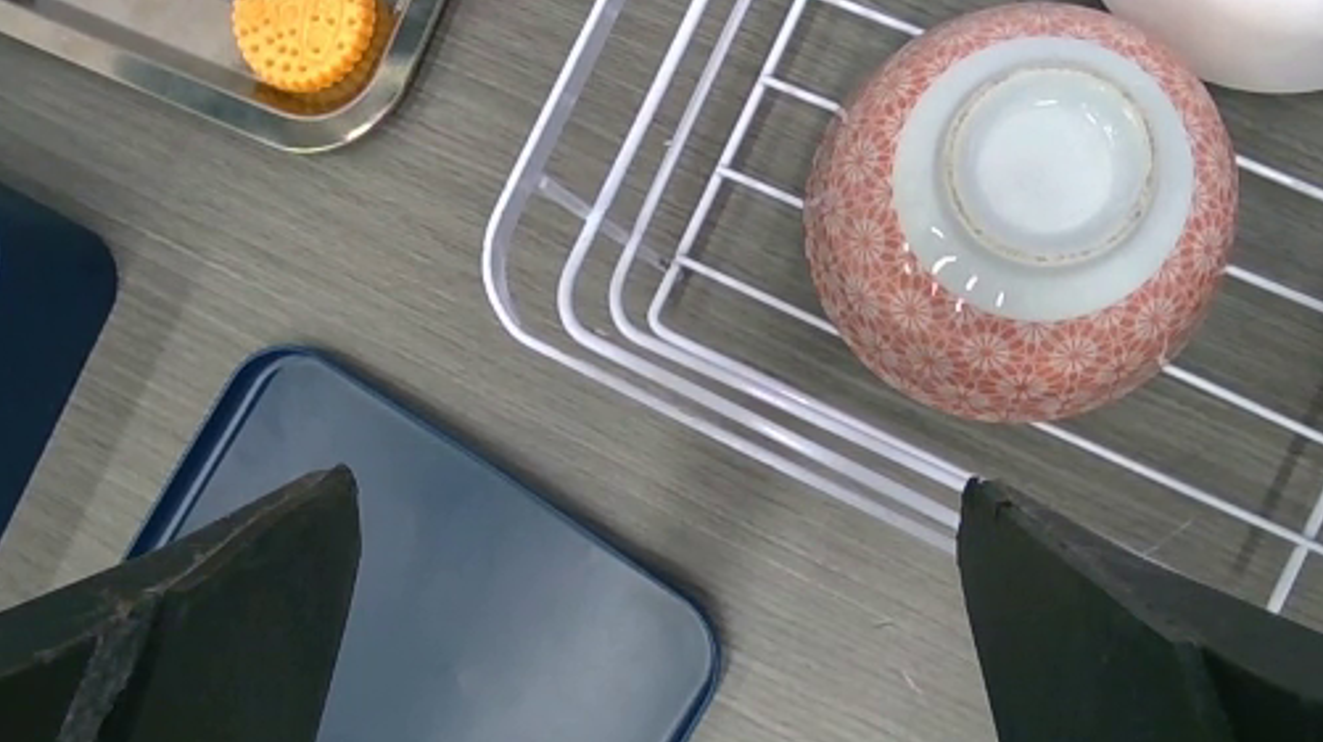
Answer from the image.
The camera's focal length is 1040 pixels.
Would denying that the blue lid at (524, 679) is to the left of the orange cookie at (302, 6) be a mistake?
no
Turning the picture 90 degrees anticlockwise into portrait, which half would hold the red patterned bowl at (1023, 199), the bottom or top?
top
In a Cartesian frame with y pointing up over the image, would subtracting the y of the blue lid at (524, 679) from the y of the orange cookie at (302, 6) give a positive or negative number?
positive
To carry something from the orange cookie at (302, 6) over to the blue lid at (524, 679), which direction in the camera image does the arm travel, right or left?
right
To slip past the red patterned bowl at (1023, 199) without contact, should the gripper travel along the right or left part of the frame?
left
